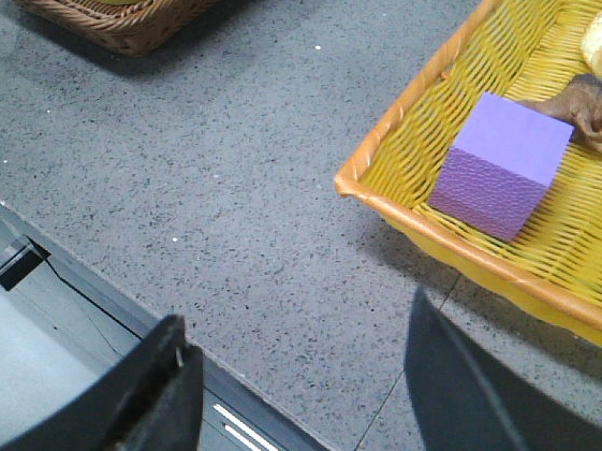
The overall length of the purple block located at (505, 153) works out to 8.1 centimetres.
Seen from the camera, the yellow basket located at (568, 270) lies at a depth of 33.9 centimetres.
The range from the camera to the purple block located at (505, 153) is 31.6 centimetres.
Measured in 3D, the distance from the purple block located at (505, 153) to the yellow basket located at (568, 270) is 9.0 centimetres.
